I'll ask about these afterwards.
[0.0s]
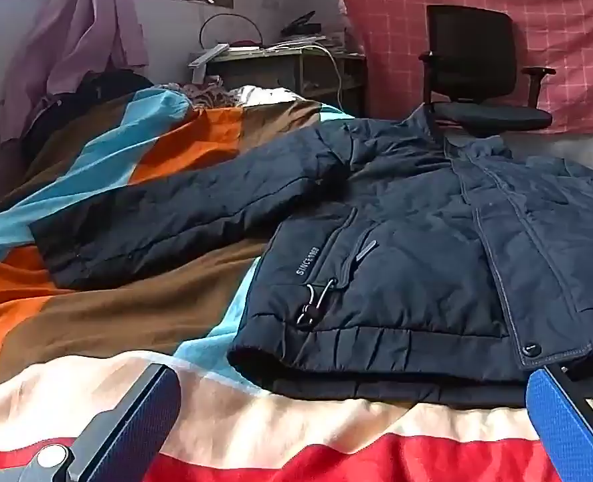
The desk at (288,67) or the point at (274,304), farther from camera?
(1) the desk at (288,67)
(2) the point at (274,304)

1

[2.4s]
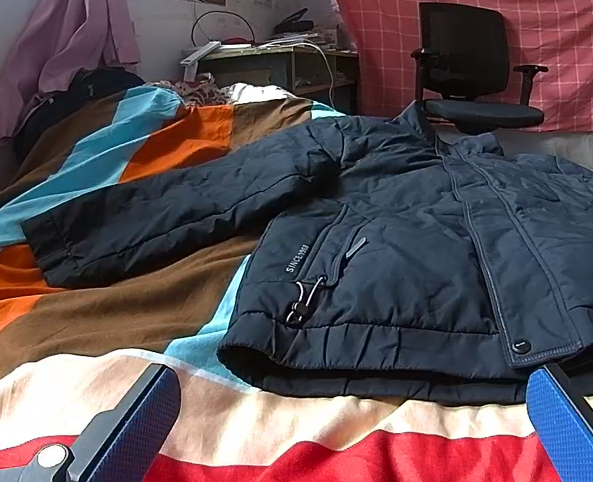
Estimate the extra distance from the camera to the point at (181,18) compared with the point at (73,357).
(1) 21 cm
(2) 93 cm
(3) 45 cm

2

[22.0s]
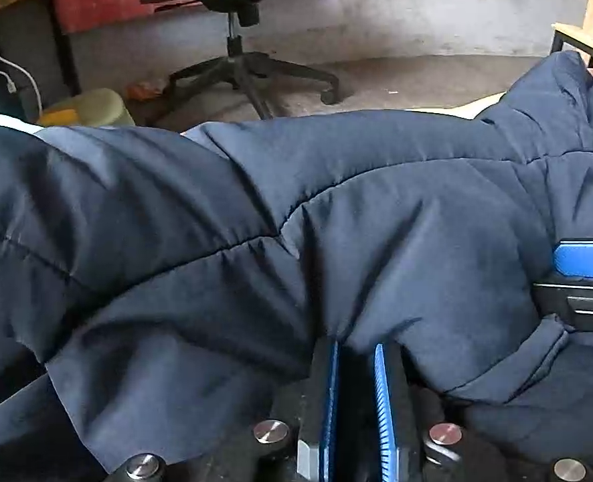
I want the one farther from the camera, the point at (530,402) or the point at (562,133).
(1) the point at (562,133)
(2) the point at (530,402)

1

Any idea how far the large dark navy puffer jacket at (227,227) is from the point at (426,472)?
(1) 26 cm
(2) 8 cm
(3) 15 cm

2

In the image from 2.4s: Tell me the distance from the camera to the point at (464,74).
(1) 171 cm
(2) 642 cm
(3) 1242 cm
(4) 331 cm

1

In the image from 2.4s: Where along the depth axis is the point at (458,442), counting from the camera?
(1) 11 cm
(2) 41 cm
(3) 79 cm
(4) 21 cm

4

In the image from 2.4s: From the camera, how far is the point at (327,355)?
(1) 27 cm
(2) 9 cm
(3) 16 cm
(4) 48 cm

1

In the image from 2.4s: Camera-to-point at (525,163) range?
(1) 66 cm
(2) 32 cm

1

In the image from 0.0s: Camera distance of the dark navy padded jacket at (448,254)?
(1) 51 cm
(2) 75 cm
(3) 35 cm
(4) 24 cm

3

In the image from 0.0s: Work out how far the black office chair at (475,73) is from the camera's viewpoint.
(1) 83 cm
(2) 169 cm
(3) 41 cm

2

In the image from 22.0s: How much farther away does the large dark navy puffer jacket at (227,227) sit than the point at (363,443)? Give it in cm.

3 cm

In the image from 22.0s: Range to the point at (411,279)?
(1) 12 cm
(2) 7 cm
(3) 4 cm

1

